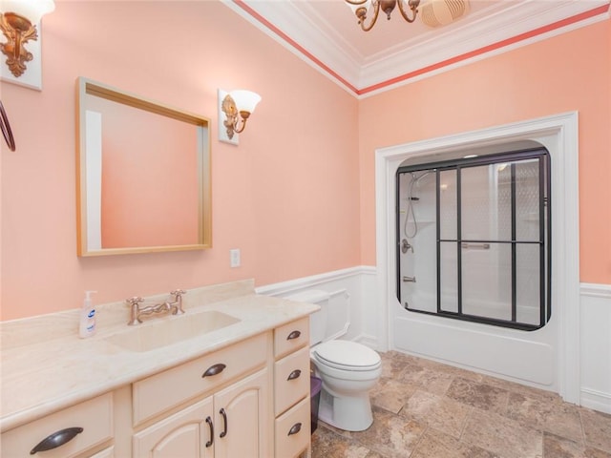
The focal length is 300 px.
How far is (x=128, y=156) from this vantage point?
1.39 m

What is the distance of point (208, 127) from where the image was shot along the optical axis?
1642 millimetres

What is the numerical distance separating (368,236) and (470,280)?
1132 mm

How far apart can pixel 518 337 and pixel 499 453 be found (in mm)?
1097

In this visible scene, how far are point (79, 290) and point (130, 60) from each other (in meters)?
1.06

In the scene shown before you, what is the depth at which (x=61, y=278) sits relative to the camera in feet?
3.85

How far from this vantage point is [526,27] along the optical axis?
2205mm

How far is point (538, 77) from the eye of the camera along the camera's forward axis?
2174mm

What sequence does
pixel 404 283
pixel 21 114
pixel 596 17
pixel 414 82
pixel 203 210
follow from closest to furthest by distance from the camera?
pixel 21 114 < pixel 203 210 < pixel 596 17 < pixel 414 82 < pixel 404 283

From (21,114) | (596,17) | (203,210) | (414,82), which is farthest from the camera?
(414,82)

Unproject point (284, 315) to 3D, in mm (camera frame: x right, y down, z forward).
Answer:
(-105, 421, 1442)

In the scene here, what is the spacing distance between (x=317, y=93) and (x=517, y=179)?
1.91 m

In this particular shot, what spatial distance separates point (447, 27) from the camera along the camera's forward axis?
2367 mm

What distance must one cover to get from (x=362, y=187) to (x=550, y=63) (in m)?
1.68

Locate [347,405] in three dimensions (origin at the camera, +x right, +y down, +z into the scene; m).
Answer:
(0.26, 1.10, 1.85)

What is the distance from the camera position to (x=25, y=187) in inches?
43.1

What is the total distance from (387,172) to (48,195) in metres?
2.58

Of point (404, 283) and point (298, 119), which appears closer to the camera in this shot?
point (298, 119)

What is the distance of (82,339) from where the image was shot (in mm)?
1139

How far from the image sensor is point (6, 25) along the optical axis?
1.00 metres

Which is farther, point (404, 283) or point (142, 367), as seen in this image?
point (404, 283)

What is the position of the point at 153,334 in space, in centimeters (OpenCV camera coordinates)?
(-68, 47, 133)

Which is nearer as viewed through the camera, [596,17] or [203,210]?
[203,210]
